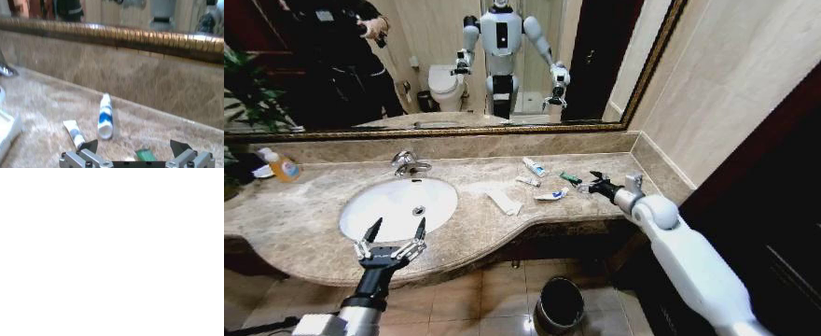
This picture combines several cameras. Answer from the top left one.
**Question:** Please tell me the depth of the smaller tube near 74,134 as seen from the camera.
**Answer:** about 375 mm

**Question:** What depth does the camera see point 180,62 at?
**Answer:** about 384 mm

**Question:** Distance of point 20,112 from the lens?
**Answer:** about 488 mm

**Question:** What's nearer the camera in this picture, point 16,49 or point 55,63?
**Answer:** point 55,63

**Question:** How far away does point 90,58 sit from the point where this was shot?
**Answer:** about 542 mm

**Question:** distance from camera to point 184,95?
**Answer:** about 396 mm

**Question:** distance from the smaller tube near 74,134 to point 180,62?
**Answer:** about 300 mm

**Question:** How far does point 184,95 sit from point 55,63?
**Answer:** about 496 mm

